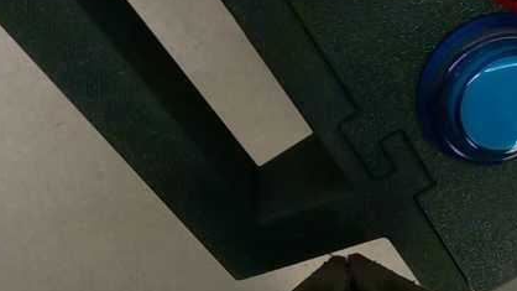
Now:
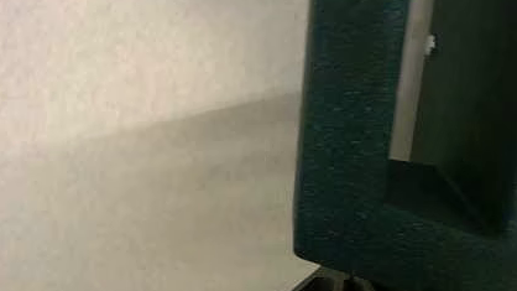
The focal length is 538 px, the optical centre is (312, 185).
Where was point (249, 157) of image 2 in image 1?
out of view
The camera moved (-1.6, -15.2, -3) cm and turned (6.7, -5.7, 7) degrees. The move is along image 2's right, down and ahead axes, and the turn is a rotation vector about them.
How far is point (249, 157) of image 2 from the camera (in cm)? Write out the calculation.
In image 1: out of view, so can't triangulate
Depth by eye ≈ 18.2 cm
